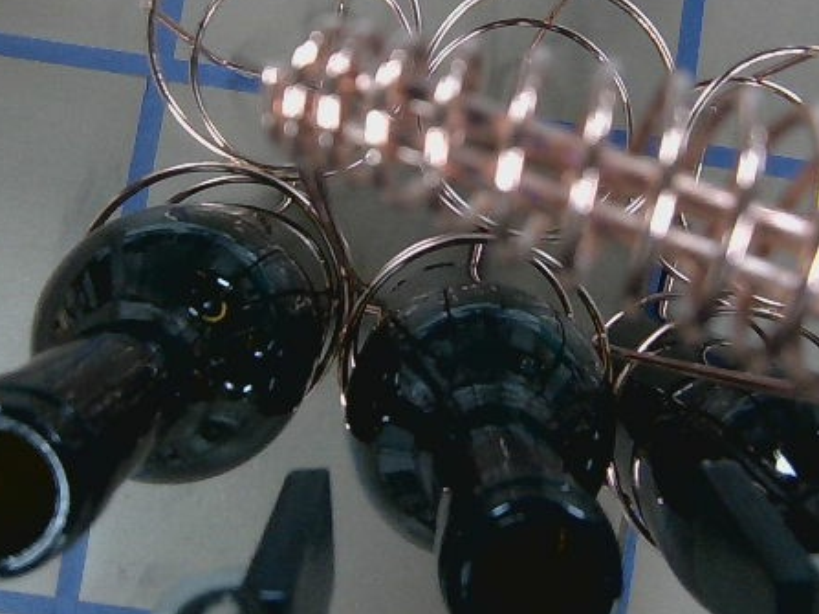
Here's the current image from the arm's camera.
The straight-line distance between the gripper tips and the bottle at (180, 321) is 8.3 cm.
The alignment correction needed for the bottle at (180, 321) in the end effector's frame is 7.2 cm left and 2.7 cm up.
